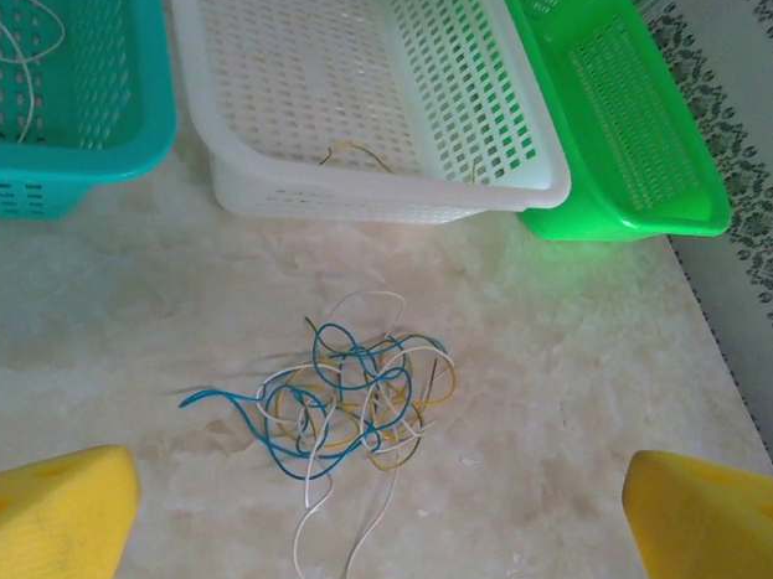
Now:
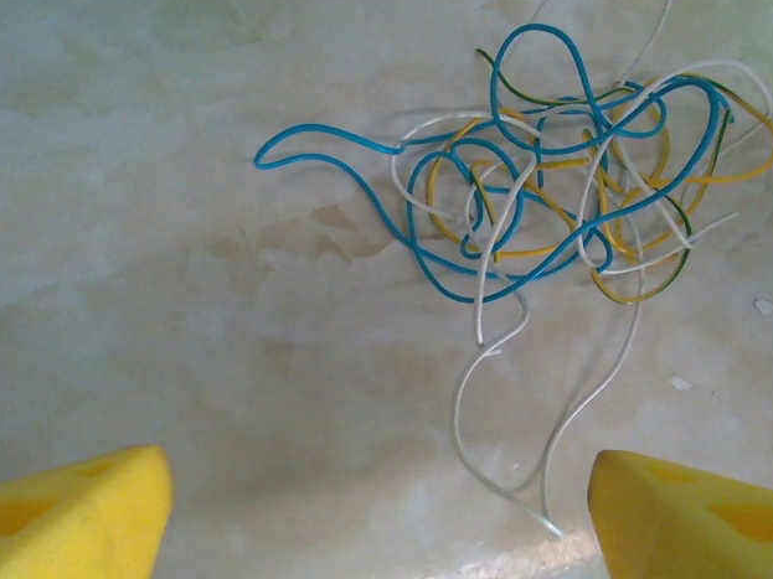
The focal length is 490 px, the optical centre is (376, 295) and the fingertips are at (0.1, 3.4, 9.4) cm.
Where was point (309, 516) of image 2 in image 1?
out of view
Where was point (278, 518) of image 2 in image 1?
out of view
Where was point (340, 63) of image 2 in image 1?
[224, 328]
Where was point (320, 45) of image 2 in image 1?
[212, 317]
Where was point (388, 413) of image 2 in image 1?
[252, 553]
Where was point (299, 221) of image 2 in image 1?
[197, 431]
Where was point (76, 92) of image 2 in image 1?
[51, 353]
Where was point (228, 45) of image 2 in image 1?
[154, 318]
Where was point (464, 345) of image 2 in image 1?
[299, 503]
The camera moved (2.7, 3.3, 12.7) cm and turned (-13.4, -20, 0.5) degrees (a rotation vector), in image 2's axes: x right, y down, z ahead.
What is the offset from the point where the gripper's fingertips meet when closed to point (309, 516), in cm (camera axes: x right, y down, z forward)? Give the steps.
In image 1: out of view, so can't triangulate
Depth by eye ≈ 14.9 cm
Right of the camera = (x - centre x) × depth / focal length = (309 - 376) × 14.9 / 490 = -2.0 cm
Down from the camera = (y - centre y) × depth / focal length = (516 - 295) × 14.9 / 490 = 6.7 cm
Offset = (right, down, depth) - fingertips = (-2.0, 6.7, 14.9) - (0.1, 3.4, 9.4) = (-2.1, 3.3, 5.5) cm
Is that point where the fingertips would close? no
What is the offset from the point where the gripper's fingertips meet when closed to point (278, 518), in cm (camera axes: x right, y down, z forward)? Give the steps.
In image 1: out of view, so can't triangulate
Depth by eye ≈ 14.7 cm
Right of the camera = (x - centre x) × depth / focal length = (278 - 376) × 14.7 / 490 = -2.9 cm
Down from the camera = (y - centre y) × depth / focal length = (518 - 295) × 14.7 / 490 = 6.7 cm
Offset = (right, down, depth) - fingertips = (-2.9, 6.7, 14.7) - (0.1, 3.4, 9.4) = (-3.0, 3.3, 5.3) cm
Is that point where the fingertips would close? no
